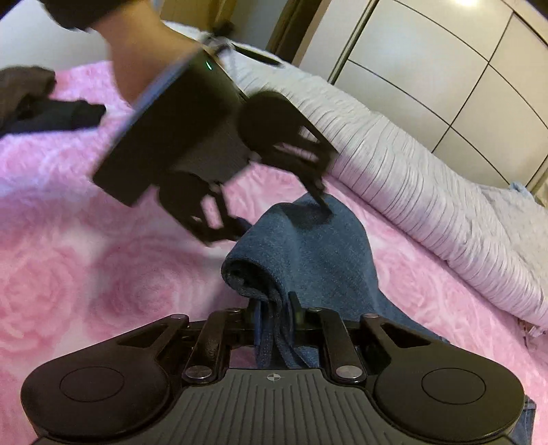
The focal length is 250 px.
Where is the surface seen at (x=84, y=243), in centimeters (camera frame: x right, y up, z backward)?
(-18.3, -0.4, -21.2)

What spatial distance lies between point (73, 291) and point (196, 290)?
11.8cm

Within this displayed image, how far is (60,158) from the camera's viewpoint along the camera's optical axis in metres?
0.263

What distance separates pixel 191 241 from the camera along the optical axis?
0.861 ft

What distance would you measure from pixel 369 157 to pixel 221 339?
0.409 metres

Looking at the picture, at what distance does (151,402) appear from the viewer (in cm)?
4.5

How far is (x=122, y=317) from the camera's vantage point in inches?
7.36

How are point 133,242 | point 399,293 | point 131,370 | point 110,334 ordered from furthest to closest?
point 399,293 > point 133,242 > point 110,334 > point 131,370

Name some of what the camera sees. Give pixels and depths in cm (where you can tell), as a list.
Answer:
- pink rose-patterned blanket [69,259]: 19.4 cm
- long ridged white quilt [427,191]: 39.0 cm
- jeans [308,253]
- bare forearm [136,45]

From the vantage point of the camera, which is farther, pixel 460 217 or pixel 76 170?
pixel 460 217

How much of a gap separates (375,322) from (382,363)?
0.068 feet

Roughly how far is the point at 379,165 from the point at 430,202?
0.114m

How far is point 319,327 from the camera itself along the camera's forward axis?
93mm

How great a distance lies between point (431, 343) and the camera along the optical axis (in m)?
0.065

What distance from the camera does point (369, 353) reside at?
75 millimetres

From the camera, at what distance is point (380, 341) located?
0.071 metres

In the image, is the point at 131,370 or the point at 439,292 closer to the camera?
the point at 131,370

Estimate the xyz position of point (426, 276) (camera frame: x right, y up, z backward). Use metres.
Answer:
(0.262, -0.060, -0.363)
